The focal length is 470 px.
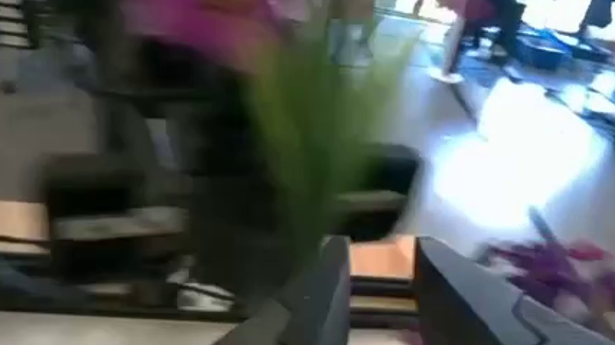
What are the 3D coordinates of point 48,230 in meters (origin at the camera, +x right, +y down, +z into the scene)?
(-0.105, 0.024, 0.198)

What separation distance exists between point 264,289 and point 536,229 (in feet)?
7.83

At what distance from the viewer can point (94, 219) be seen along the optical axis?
201mm

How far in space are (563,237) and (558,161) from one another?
85.6 cm

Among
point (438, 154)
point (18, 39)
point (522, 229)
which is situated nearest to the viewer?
point (18, 39)

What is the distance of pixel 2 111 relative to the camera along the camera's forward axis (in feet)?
7.82

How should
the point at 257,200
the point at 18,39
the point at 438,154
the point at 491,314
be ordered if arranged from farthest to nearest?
1. the point at 438,154
2. the point at 18,39
3. the point at 257,200
4. the point at 491,314

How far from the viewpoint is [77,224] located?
0.652ft

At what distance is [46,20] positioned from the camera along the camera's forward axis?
1.46 meters

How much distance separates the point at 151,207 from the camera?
20.9 centimetres

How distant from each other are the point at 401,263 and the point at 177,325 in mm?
312

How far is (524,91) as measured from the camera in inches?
152.38

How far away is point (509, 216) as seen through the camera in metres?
2.30

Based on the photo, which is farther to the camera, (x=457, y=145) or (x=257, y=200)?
(x=457, y=145)

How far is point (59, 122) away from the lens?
2361mm

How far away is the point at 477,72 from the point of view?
13.242 ft

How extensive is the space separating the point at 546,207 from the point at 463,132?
0.79 metres

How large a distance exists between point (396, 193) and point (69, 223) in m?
0.15

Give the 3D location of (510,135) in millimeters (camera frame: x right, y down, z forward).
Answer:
(1402, -254, 3103)

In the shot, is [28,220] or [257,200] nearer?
[257,200]

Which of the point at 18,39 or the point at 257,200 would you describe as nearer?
the point at 257,200

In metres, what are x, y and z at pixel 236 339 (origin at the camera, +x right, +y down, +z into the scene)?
(-0.009, 0.022, 0.062)

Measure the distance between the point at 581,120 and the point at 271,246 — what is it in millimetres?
3955
